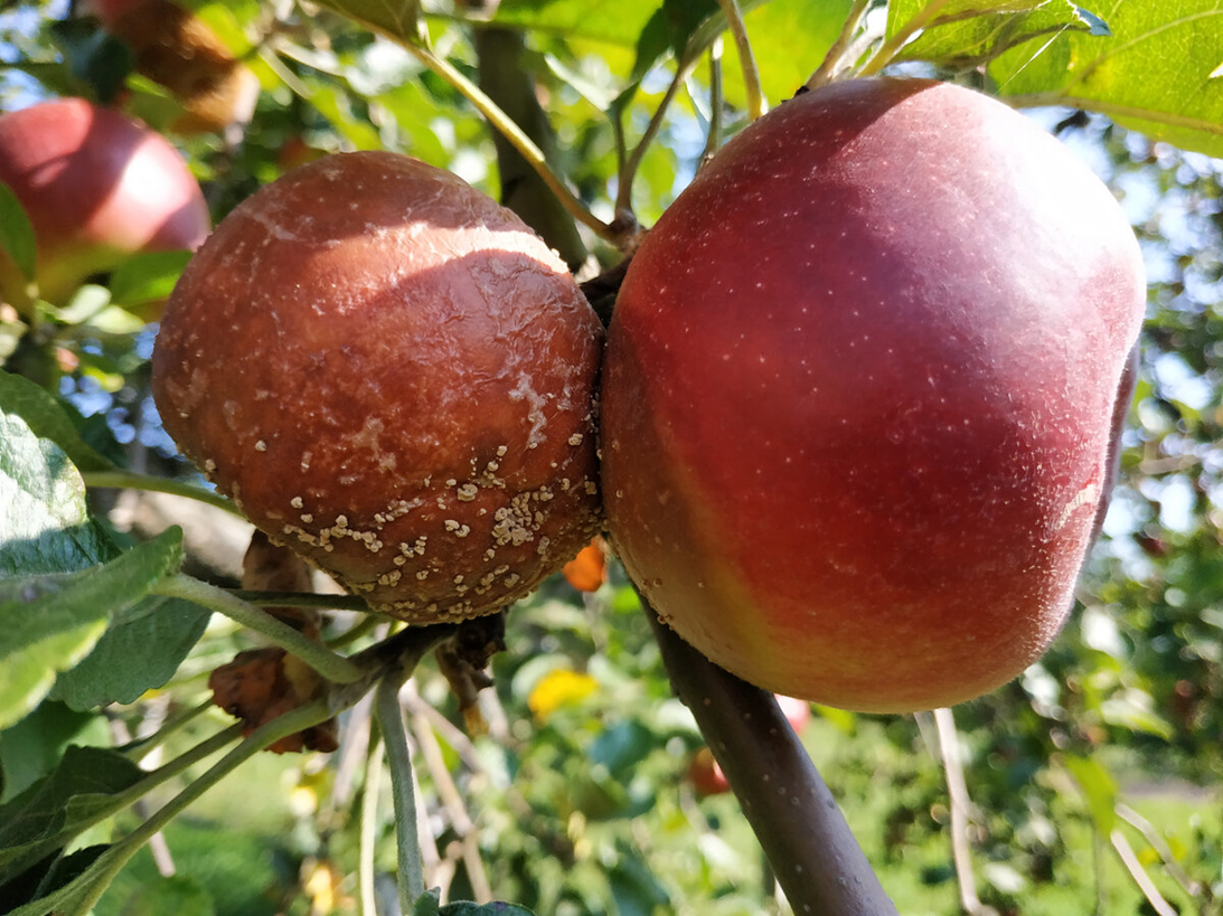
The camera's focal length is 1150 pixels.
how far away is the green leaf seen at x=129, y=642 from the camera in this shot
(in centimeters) approx. 16.0 centimeters
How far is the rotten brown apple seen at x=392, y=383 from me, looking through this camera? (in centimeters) approx. 14.4 centimeters
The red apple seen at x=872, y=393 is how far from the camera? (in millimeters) approx. 132 millimeters
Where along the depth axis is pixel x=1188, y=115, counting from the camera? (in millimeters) approx. 182 millimeters
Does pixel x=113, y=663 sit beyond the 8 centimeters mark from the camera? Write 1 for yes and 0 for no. 1
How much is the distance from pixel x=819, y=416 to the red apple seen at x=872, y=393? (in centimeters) approx. 0.7 centimeters
